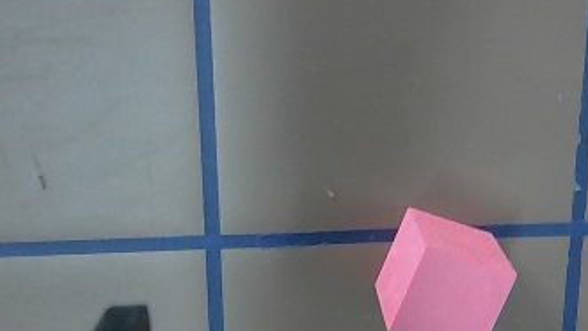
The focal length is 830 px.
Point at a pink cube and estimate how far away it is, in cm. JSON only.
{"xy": [446, 278], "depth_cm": 47.7}
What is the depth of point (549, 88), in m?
0.521
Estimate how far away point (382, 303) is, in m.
0.514
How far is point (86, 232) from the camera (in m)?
0.522
